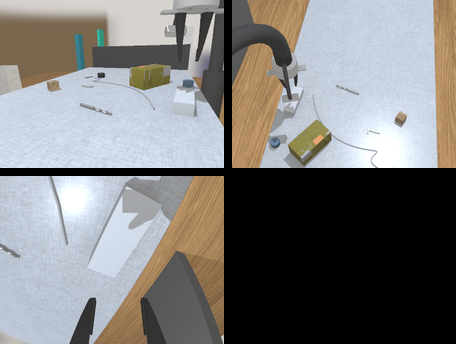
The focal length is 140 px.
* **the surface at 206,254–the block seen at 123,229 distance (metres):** 1.482
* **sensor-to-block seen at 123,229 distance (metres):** 0.155
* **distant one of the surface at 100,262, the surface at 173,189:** surface at 100,262
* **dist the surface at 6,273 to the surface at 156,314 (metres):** 1.333
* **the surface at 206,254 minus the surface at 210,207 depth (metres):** 0.304
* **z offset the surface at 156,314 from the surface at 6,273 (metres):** 1.041
